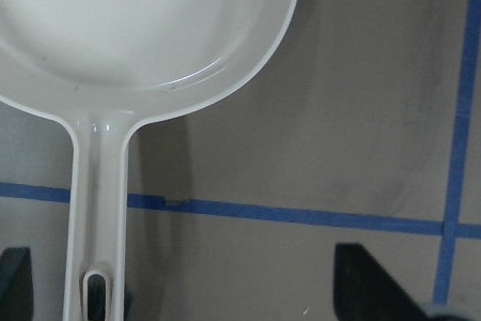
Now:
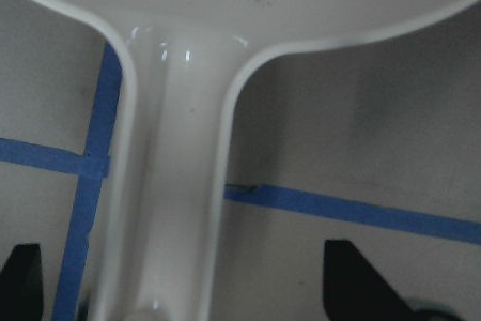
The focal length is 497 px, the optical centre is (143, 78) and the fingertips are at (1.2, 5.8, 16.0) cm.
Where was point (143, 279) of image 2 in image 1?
[97, 247]
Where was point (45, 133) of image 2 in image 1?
[56, 180]
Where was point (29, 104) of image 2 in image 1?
[46, 164]
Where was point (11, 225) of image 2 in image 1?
[43, 239]
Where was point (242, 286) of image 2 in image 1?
[188, 267]
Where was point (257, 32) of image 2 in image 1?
[142, 112]
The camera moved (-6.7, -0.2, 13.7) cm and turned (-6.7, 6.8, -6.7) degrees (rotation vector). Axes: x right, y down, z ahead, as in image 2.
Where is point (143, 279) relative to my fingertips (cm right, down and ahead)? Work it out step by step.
Match in image 1: (97, 247)
Lens distortion: small
Corrected for the turn = (97, 247) rotated by (6.7, -6.8, 6.7) degrees = (23, 177)
Parallax in x = 23 - 143 = -120 px
Pixels from centre = 23 - 143 = -120 px
Depth = (focal length × move right - pixels from centre × move ahead) / parallax = (497 × (-6.7) - (-120) × 13.7) / (-120) = (-3329.9 - (-1644)) / (-120) = -1685.9 / (-120) = 14.0 cm
Right of the camera = (x - centre x) × depth / focal length = (143 - 143) × 14.0 / 497 = 0.0 cm
Down from the camera = (y - centre y) × depth / focal length = (279 - 78) × 14.0 / 497 = 5.7 cm
From the fingertips = (right, down, depth) - fingertips = (0.0, 5.7, 14.0) - (1.2, 5.8, 16.0) = (-1.2, -0.1, -2.0) cm
Between the fingers? yes
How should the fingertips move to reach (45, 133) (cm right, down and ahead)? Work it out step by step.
Match in image 1: (56, 180)
Lens distortion: small
Corrected for the turn = (56, 180) rotated by (6.7, -6.8, 6.7) degrees = (-13, 108)
Parallax in x = -13 - 45 = -58 px
Pixels from centre = -13 - 143 = -156 px
Depth = (focal length × move right - pixels from centre × move ahead) / parallax = (497 × (-6.7) - (-156) × 13.7) / (-58) = (-3329.9 - (-2137.2)) / (-58) = -1192.7 / (-58) = 20.6 cm
Right of the camera = (x - centre x) × depth / focal length = (45 - 143) × 20.6 / 497 = -4.1 cm
Down from the camera = (y - centre y) × depth / focal length = (133 - 78) × 20.6 / 497 = 2.3 cm
From the fingertips = (right, down, depth) - fingertips = (-4.1, 2.3, 20.6) - (1.2, 5.8, 16.0) = (-5.3, -3.5, 4.6) cm
Between the fingers? no
